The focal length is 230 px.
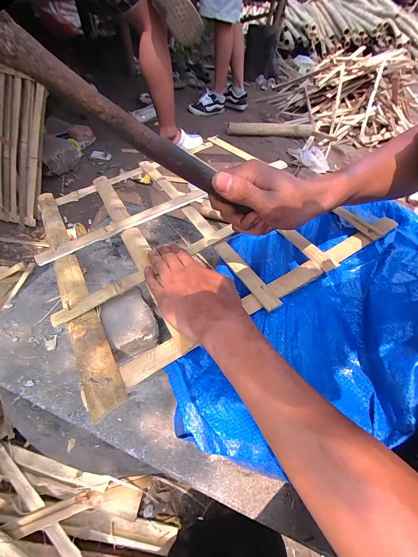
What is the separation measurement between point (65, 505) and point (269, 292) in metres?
0.49

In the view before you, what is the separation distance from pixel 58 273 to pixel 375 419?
0.45 m

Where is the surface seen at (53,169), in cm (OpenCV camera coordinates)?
(-66.6, -46.9, 100.6)

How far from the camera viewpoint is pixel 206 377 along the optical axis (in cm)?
28.0

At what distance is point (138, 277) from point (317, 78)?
2.06 meters

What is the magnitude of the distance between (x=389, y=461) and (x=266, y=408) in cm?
7.7

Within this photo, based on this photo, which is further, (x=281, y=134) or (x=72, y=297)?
(x=281, y=134)

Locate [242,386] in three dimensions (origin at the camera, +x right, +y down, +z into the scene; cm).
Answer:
(2.8, 9.1, 19.8)

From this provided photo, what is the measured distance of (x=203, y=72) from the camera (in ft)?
6.27

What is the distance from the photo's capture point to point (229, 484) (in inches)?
11.20

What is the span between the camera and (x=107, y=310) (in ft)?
1.05

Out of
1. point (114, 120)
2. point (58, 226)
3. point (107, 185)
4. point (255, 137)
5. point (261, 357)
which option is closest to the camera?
point (114, 120)

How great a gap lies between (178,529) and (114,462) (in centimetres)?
23.4

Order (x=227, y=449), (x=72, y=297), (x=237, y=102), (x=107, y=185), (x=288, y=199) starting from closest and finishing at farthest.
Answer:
(x=288, y=199) → (x=227, y=449) → (x=72, y=297) → (x=107, y=185) → (x=237, y=102)

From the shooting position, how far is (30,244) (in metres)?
0.83

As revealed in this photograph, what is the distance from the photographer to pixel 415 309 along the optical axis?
0.28 metres

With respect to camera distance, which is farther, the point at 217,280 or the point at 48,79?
the point at 217,280

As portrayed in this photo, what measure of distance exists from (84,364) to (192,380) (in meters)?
0.12

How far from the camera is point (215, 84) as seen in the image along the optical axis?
5.412 feet

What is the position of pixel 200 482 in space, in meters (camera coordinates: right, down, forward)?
(-0.010, 0.245, 0.282)

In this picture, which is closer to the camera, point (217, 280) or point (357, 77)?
point (217, 280)

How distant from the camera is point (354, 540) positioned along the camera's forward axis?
127mm

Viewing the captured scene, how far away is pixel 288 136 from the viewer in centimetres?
143.6
